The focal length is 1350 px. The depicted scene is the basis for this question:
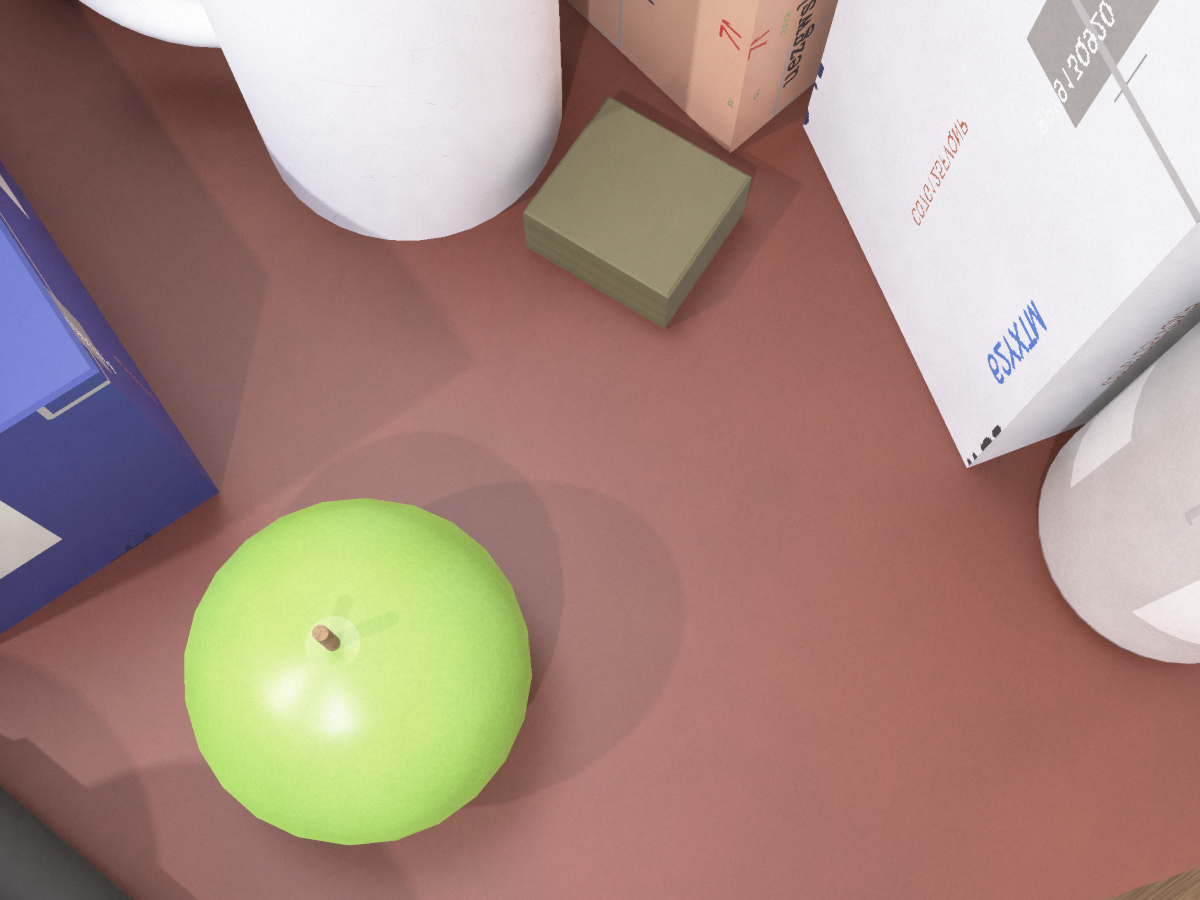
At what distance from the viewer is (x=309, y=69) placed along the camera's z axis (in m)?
0.23

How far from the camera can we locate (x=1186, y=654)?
25.4cm

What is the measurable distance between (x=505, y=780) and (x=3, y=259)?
12.9 cm

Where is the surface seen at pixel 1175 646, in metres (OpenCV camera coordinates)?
(0.106, 0.036, 0.250)

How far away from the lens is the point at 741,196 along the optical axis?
11.08 inches

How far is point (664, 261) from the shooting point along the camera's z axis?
273 millimetres

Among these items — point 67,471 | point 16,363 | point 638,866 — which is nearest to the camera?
point 16,363

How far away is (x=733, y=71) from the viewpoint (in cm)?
27.2

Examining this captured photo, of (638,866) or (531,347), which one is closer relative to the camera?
(638,866)

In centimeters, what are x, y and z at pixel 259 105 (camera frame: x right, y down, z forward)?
(-6.5, -6.6, 25.9)

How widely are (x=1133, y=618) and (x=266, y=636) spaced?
15.4 cm

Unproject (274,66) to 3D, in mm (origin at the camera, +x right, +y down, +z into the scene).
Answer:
(-57, -67, 236)

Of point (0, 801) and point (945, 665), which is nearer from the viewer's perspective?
point (0, 801)

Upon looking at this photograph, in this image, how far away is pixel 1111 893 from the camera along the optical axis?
25.5 cm

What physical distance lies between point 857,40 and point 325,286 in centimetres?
12.1

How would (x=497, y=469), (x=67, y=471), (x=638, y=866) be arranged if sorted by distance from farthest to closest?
(x=497, y=469) > (x=638, y=866) > (x=67, y=471)

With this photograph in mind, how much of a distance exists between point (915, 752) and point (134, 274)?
19.0 centimetres

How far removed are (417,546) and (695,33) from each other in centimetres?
12.2

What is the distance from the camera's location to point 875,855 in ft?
0.84

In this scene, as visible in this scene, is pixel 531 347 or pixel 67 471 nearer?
pixel 67 471

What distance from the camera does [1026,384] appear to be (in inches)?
9.34

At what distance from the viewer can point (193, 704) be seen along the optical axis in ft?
0.73

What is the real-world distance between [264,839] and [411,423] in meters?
0.09
